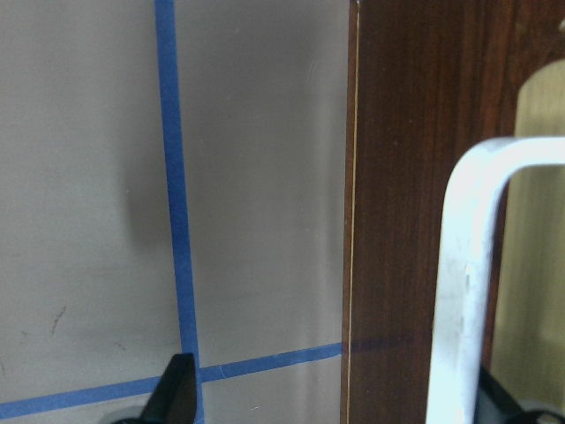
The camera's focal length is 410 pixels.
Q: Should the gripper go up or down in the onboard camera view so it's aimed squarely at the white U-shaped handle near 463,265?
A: In my own camera frame, to point at the white U-shaped handle near 463,265 I have to go up.
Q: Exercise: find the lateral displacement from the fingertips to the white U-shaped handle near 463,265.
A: The off-center distance of the white U-shaped handle near 463,265 from the gripper centerline is 4.1 cm right.
